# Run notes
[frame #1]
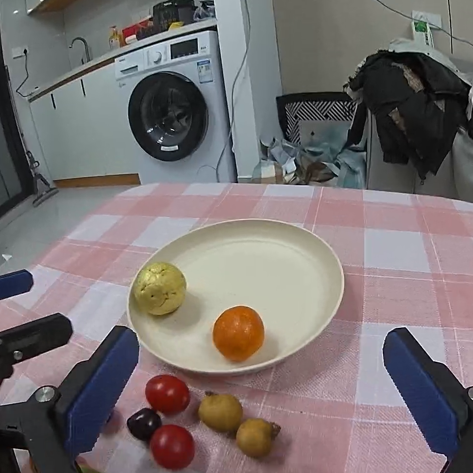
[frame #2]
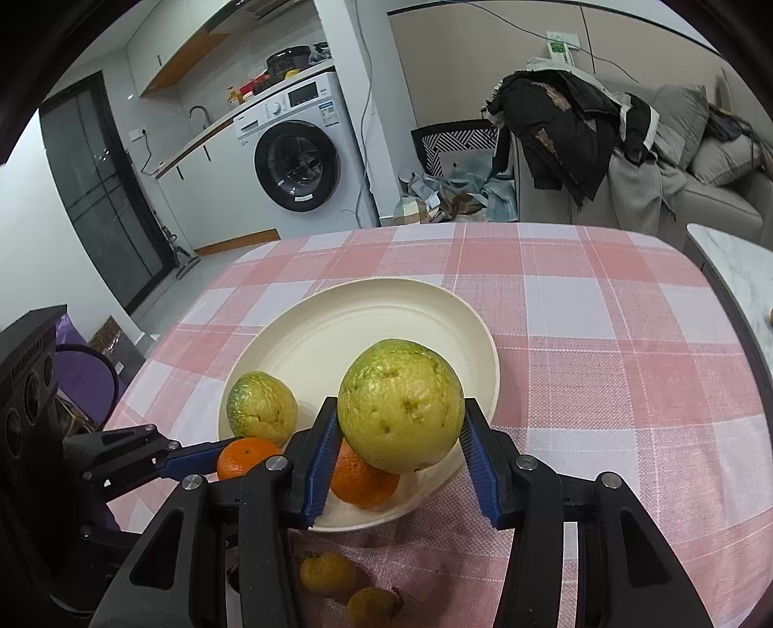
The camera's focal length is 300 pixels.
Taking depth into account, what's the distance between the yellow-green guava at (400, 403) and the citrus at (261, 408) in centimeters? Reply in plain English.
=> The real-world distance between the yellow-green guava at (400, 403) and the citrus at (261, 408) is approximately 10.1 cm.
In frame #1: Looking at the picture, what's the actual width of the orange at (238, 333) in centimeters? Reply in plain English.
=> To grasp the orange at (238, 333), the gripper must open about 3.8 cm.
